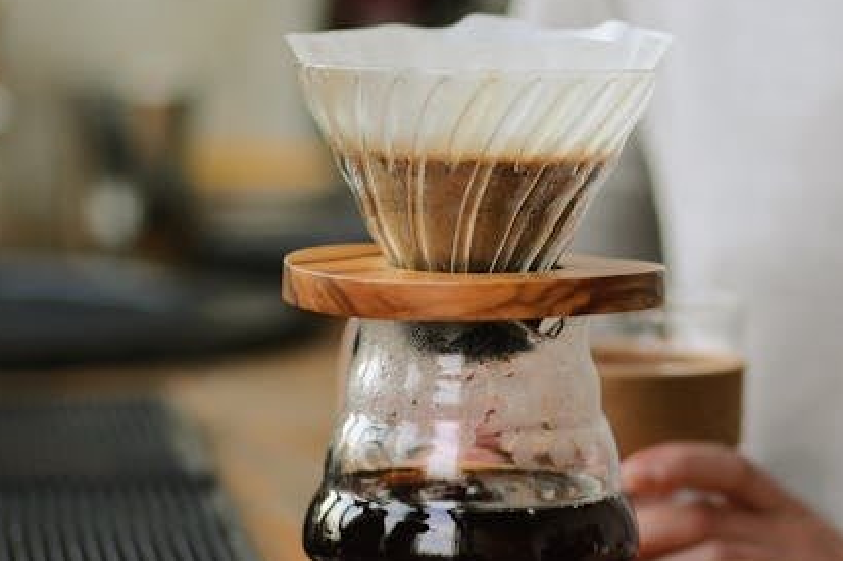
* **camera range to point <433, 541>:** 0.978 m
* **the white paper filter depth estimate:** 0.962 m
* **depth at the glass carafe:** 0.983 m
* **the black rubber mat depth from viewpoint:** 1.263 m
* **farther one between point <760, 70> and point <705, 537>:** point <760, 70>
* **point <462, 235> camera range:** 0.973 m
